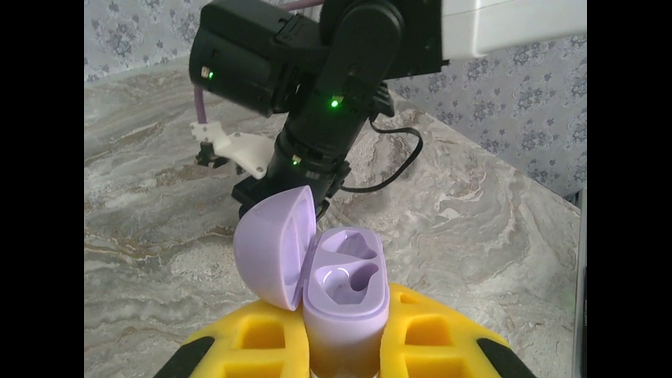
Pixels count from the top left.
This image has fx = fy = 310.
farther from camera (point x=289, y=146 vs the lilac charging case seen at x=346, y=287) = point x=289, y=146
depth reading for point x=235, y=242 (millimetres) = 70
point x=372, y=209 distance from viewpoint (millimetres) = 424
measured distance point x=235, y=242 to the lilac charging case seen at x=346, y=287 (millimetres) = 30
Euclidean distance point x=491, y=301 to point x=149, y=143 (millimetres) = 477
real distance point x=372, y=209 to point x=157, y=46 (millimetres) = 446
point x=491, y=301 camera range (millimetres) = 380
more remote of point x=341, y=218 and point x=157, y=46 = point x=157, y=46
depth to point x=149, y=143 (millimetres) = 391
